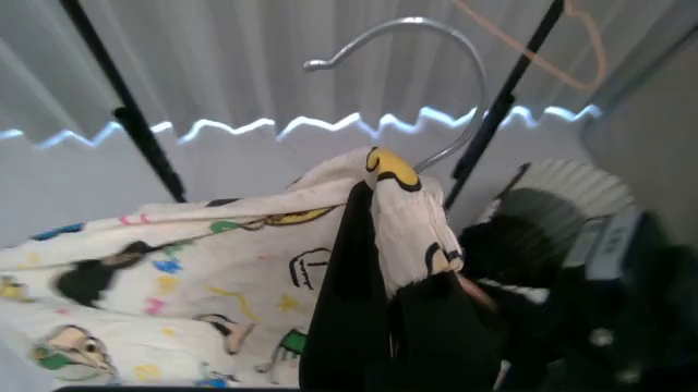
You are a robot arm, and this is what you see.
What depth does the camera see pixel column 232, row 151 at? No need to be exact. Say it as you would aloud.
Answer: Five feet.
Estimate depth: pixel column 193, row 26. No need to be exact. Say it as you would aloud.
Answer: Four feet.
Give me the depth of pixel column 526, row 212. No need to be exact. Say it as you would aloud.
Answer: Four feet.
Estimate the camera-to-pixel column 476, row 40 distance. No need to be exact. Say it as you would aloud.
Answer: Four feet.
